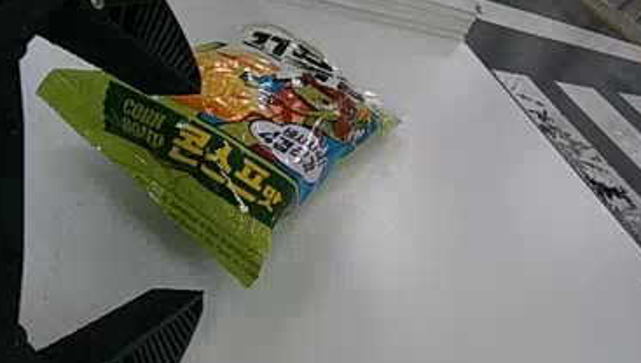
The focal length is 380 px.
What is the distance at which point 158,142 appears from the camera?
0.213m

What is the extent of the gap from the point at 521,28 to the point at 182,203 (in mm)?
4128

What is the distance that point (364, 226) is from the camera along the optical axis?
0.287 meters

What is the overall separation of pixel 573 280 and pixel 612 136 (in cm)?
290.9

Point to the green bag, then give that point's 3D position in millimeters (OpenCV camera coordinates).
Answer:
(227, 147), at (-50, -18, 210)

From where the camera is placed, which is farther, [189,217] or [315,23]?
[315,23]

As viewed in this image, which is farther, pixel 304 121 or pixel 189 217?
pixel 304 121

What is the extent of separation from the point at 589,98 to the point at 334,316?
3506 mm

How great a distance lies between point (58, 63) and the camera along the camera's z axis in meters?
0.299

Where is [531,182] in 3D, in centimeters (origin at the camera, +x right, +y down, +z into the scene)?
(23.2, 0.1, 40.3)

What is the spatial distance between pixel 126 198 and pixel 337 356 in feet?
0.529

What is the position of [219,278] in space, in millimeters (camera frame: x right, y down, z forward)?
(-59, 57, 225)

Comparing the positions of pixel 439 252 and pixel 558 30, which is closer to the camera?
pixel 439 252

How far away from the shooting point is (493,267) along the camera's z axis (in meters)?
0.301

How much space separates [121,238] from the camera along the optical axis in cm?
22.3

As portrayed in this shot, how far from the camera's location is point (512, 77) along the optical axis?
264.5 centimetres

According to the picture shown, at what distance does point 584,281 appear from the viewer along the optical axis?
323 mm

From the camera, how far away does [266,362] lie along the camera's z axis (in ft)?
0.660
